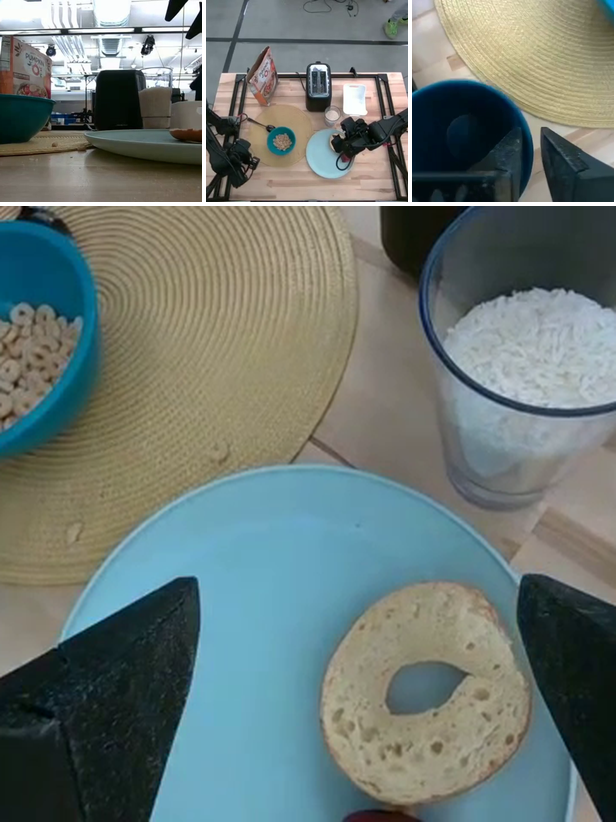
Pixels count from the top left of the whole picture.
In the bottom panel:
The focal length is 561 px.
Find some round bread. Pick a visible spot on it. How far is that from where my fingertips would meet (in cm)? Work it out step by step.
Where the fingertips would meet: pixel (374, 608), depth ~ 10.9 cm
Round bread: pixel (427, 694), depth ~ 27.5 cm
Ahead = object depth - fingertip depth = 27.5 - 10.9 = 16.6 cm
Right of the fingertips ~ 4.2 cm
Down from the fingertips ~ 7.1 cm
Total distance = sqrt(ahead**2 + right**2 + down**2) = sqrt(16.6**2 + 4.2**2 + 7.1**2) = 18.5 cm
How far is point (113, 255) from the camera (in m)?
0.398
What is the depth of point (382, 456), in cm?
32.6
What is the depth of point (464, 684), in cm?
26.3
